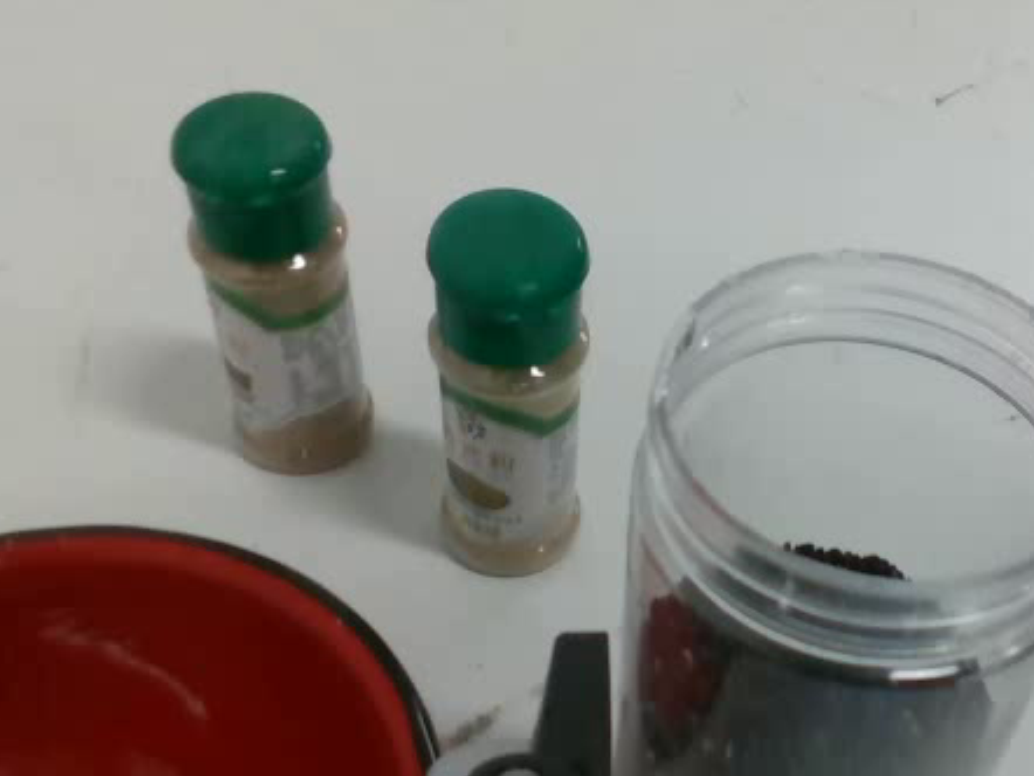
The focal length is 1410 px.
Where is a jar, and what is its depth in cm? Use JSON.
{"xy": [267, 232], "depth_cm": 33.6}
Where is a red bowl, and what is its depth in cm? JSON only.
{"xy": [148, 683], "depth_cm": 31.8}
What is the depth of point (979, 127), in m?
0.536
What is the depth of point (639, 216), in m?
0.487
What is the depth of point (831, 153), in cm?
51.8
